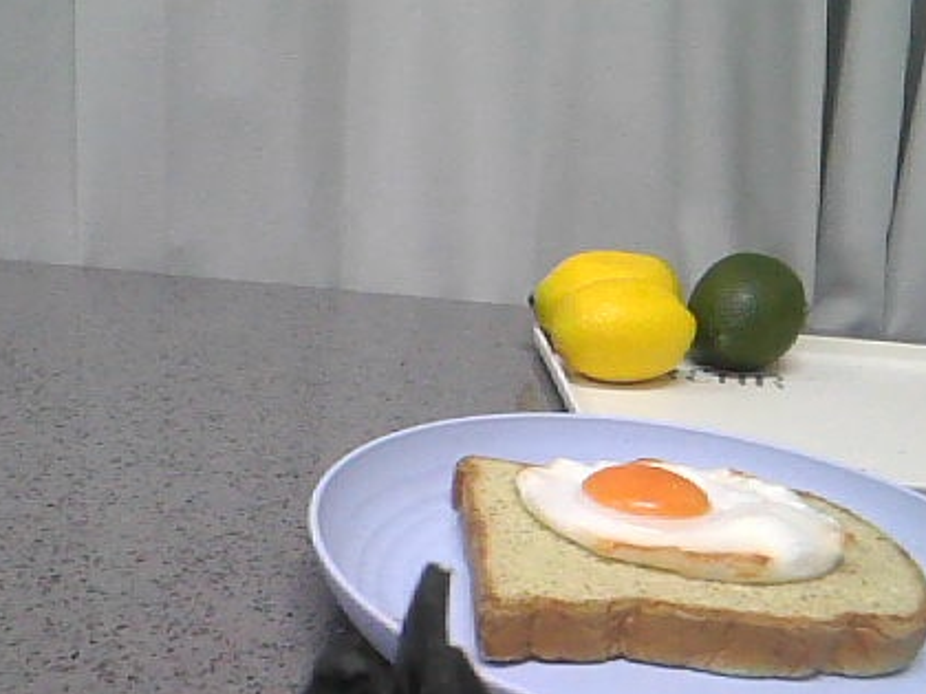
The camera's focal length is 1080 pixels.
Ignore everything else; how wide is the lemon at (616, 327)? 3 inches
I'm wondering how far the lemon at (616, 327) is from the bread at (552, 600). 12 inches
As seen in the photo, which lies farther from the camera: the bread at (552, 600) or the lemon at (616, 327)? the lemon
